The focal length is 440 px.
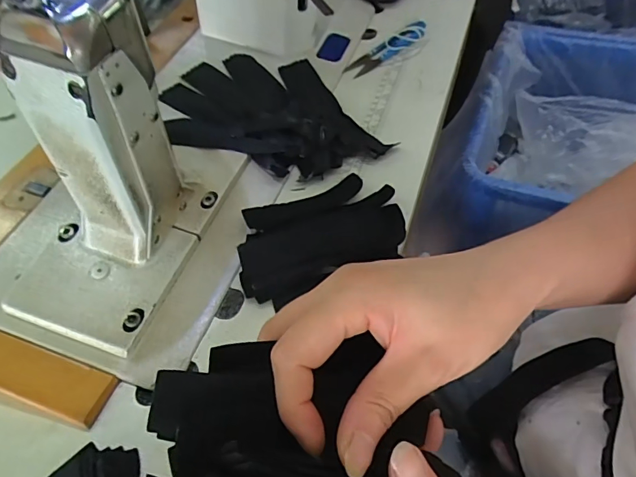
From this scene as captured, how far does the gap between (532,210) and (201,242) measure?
48.1 cm

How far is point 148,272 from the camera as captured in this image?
0.321m

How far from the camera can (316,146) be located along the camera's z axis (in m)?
0.400

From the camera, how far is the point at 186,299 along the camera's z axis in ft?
1.047

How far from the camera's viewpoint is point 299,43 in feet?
1.602

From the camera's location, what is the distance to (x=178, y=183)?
330mm

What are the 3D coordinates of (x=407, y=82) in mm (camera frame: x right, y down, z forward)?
(94, -164, 460)

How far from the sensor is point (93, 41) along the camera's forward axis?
21.2cm

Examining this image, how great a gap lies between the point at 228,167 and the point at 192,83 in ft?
0.422

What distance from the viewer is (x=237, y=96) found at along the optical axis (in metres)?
0.432

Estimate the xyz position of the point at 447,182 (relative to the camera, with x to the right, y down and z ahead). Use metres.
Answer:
(0.192, -0.083, 0.650)

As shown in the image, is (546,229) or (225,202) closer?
(546,229)

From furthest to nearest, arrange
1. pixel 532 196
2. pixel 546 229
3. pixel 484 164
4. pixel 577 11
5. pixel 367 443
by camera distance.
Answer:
1. pixel 577 11
2. pixel 484 164
3. pixel 532 196
4. pixel 546 229
5. pixel 367 443

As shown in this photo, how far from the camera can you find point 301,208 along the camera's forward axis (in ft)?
1.191

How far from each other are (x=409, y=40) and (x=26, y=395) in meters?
0.491

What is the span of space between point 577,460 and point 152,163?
356 millimetres

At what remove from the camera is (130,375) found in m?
0.289

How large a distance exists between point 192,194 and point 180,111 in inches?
4.57

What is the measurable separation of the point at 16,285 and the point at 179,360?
132 mm

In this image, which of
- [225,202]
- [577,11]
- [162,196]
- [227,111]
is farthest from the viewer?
[577,11]

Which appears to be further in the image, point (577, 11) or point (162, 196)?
point (577, 11)

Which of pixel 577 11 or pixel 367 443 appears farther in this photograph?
pixel 577 11

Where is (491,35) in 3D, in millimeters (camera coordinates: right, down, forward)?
(243, -283, 611)
